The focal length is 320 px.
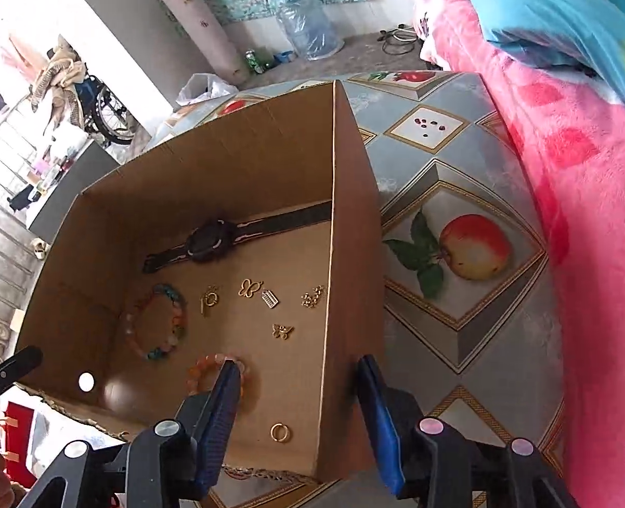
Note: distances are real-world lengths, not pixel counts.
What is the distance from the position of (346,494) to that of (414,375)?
3.42 inches

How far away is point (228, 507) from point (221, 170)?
0.895ft

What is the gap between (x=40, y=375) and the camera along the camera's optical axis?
200mm

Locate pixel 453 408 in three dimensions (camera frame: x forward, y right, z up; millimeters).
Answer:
(161, 86, -89)

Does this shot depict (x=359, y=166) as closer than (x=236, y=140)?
Yes

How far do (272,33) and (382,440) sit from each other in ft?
7.146

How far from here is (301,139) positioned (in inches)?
9.40

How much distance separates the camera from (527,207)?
22.3 centimetres

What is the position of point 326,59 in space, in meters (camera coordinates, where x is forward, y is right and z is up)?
(1.597, 0.096, 1.129)

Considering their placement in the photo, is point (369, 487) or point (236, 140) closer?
point (369, 487)

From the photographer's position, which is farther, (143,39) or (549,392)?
(143,39)

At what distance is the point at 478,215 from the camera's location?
8.89 inches

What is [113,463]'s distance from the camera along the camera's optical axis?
57 millimetres

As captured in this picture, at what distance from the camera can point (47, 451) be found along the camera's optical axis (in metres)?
0.245

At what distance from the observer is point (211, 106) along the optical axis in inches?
21.16

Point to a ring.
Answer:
(280, 432)

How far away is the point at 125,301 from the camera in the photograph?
315 millimetres

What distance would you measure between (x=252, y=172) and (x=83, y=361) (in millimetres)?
253
